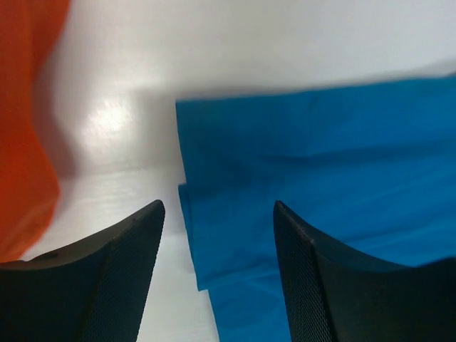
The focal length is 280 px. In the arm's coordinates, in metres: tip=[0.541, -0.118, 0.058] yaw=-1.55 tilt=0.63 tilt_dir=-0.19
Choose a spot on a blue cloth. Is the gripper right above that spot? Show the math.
Blue cloth: at (358, 158)
Going straight down, the gripper lands at: (211, 185)
Offset right in the image ~ 0.097 m
Offset up in the image ~ 0.017 m
Image right, in the arm's axes = (cos(yaw), sin(yaw)) = (cos(-1.55), sin(-1.55)) = (0.021, -1.000)
Image up, in the arm's axes = (-sin(yaw), cos(yaw)) = (1.000, 0.021)
Move = offset right * image right + offset up * image up = 0.097 * (0.021, -1.000) + 0.017 * (1.000, 0.021) = (0.019, -0.097) m
New position = tip + move = (0.541, -0.118) + (0.019, -0.097) = (0.560, -0.215) m
Distance to move = sqrt(0.019**2 + (-0.097)**2) = 0.099 m
Lined up (within 0.02 m)? 0.099 >= 0.02, so no
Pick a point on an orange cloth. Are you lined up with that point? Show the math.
Orange cloth: at (30, 23)
Going straight down, the gripper lands at: (211, 185)
Offset right in the image ~ -0.088 m
Offset up in the image ~ 0.091 m
Image right, in the arm's axes = (cos(yaw), sin(yaw)) = (cos(-1.55), sin(-1.55)) = (0.021, -1.000)
Image up, in the arm's axes = (-sin(yaw), cos(yaw)) = (1.000, 0.021)
Move = offset right * image right + offset up * image up = -0.088 * (0.021, -1.000) + 0.091 * (1.000, 0.021) = (0.089, 0.090) m
New position = tip + move = (0.541, -0.118) + (0.089, 0.090) = (0.630, -0.028) m
Distance to move = sqrt(0.089**2 + 0.090**2) = 0.127 m
Lined up (within 0.02 m)? 0.127 >= 0.02, so no
